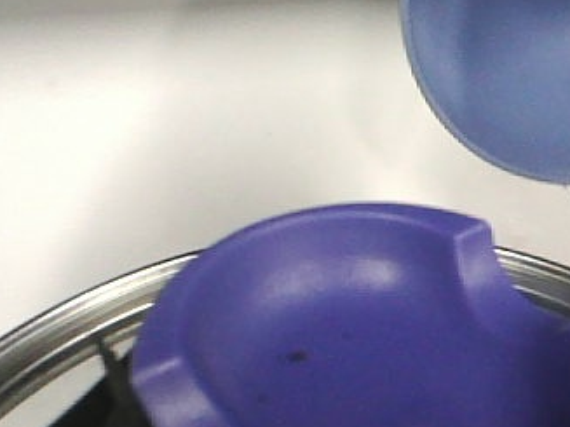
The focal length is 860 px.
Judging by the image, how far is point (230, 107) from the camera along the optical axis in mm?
437

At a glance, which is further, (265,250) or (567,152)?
(567,152)

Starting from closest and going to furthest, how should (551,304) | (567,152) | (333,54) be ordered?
(551,304)
(567,152)
(333,54)

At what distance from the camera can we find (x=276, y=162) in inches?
18.02

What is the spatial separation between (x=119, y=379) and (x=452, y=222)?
54mm

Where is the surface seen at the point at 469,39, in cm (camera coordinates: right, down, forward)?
(6.3, -6.0, 28.7)

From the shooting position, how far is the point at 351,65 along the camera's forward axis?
17.69 inches

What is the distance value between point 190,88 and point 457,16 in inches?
6.97

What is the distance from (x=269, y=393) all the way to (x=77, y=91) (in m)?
0.317

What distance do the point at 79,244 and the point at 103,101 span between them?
74 mm

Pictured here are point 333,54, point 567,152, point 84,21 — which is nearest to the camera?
point 567,152

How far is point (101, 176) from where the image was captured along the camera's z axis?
0.430 m

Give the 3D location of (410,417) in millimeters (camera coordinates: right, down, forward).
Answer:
(16, 27, 113)

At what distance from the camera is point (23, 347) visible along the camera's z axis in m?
0.189

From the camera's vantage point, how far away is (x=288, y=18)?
0.428m

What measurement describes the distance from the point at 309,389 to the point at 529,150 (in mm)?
190

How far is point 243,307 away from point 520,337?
0.039 m

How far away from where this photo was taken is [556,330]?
115 millimetres

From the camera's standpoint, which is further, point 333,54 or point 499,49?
point 333,54

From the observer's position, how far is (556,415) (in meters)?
0.106

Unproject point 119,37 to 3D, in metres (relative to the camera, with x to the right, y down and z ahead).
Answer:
(-0.076, -0.082, 0.405)

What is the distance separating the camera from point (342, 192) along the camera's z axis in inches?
18.85

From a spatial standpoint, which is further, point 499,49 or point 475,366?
point 499,49
